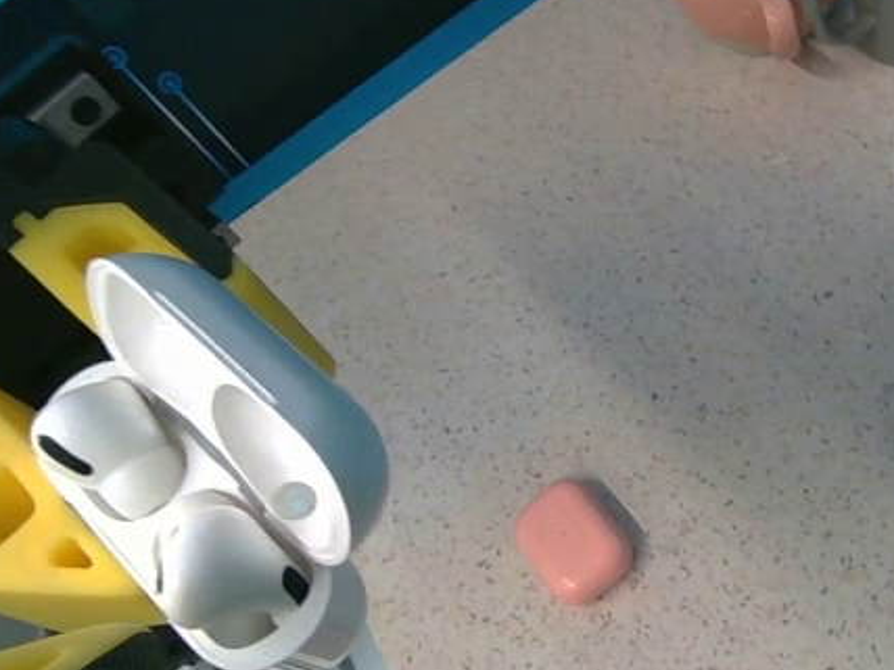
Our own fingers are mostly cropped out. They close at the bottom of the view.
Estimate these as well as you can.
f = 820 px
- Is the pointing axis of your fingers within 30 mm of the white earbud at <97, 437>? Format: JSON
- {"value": false}
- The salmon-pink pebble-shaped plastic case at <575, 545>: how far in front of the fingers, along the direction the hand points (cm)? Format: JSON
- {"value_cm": 23.7}
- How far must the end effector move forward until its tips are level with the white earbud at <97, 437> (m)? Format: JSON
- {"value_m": 0.029}
